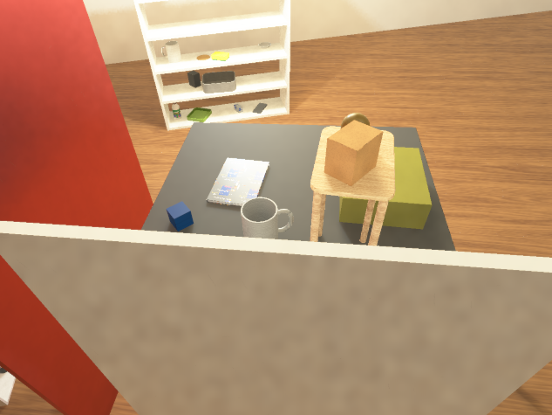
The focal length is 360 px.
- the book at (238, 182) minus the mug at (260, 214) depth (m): 0.148
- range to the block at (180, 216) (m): 0.838
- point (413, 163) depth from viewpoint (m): 0.907
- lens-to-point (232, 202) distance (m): 0.920
